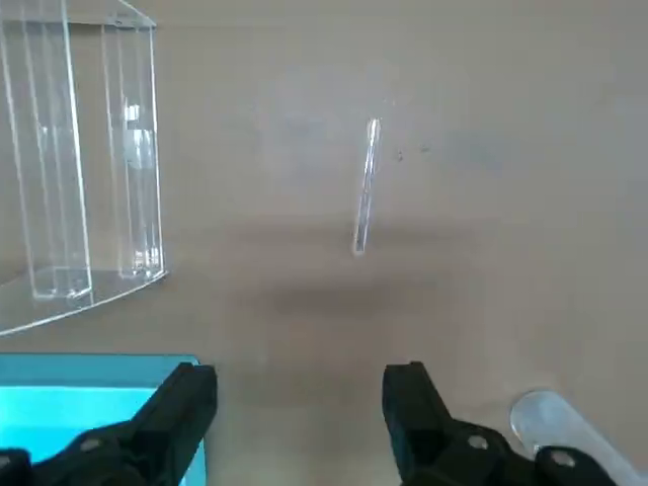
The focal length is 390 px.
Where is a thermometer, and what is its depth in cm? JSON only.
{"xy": [365, 186], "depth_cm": 50.8}
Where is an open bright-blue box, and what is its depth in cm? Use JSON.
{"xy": [92, 406], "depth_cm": 56.7}
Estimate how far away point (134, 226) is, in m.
0.515
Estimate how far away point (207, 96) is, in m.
0.483
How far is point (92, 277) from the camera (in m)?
0.515
